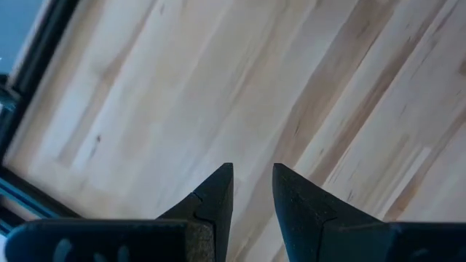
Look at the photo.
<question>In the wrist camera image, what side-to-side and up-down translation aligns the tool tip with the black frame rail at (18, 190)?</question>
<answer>Left 32.1 centimetres and down 13.6 centimetres</answer>
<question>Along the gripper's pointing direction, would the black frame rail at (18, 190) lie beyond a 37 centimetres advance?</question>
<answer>No</answer>
